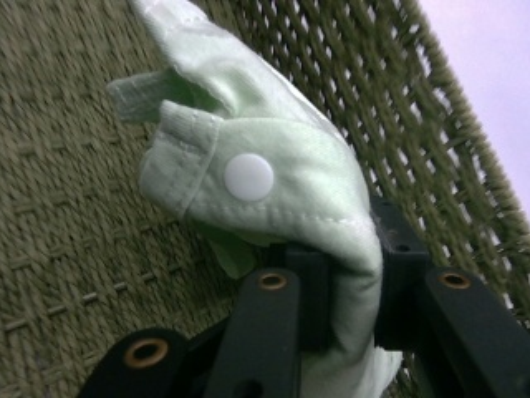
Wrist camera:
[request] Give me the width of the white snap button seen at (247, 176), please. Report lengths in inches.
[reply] 0.5 in.
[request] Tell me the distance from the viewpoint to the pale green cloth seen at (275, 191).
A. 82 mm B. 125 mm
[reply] A
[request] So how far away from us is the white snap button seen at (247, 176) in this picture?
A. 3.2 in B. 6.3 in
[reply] A
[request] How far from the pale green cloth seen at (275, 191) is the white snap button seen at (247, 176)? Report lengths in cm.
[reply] 0.7 cm.
